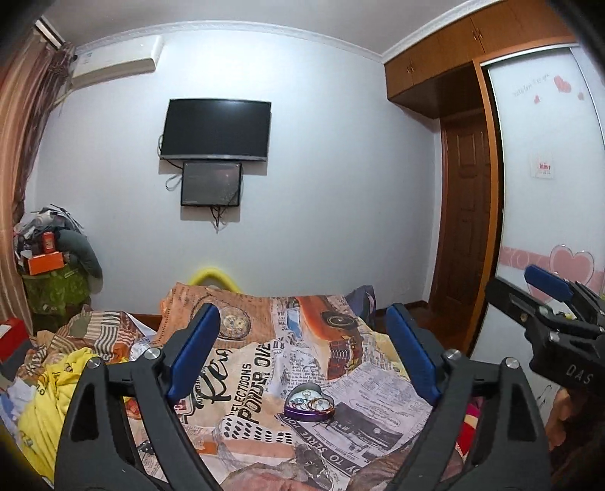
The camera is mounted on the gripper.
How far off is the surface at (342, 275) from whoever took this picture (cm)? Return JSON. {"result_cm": 186.5}
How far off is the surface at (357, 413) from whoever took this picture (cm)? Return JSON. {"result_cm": 37.6}
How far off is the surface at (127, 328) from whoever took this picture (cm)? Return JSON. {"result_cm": 78.1}
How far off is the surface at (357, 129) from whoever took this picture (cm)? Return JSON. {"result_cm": 170.8}
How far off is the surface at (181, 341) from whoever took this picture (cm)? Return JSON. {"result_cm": 9.1}
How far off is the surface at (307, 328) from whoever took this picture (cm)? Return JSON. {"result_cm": 85.4}
